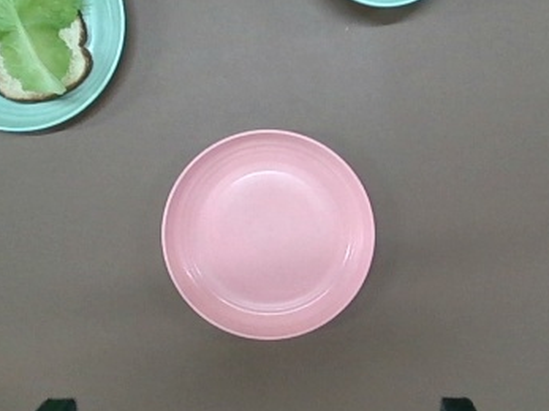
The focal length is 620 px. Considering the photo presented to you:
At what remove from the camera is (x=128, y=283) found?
60.2cm

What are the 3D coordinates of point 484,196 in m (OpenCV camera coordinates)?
(0.203, -0.009, 0.585)

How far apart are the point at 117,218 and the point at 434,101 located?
0.32 metres

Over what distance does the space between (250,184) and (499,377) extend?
311 millimetres

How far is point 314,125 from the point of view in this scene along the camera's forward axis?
58.2 cm

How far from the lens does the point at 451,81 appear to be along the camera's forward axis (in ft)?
1.88

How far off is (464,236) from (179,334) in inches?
11.53

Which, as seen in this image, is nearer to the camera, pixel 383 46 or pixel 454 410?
pixel 454 410

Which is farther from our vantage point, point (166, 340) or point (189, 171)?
point (166, 340)

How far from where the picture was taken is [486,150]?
1.902ft

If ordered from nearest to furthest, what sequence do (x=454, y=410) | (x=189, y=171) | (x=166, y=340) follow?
1. (x=454, y=410)
2. (x=189, y=171)
3. (x=166, y=340)

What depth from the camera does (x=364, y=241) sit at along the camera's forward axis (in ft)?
1.87

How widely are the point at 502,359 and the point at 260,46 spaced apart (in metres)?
0.39

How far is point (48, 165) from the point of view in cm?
59.0

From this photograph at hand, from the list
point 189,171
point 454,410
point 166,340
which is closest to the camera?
point 454,410

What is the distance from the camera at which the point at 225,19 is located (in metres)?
0.57

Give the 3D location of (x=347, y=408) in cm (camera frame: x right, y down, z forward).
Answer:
(7.2, 20.0, 61.0)

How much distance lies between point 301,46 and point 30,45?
0.24 meters

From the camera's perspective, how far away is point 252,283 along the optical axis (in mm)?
590

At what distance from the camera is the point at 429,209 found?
0.59 metres

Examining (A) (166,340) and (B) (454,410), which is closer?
(B) (454,410)

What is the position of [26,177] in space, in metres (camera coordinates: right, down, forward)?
(-0.236, -0.027, 0.592)

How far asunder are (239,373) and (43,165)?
0.906 feet
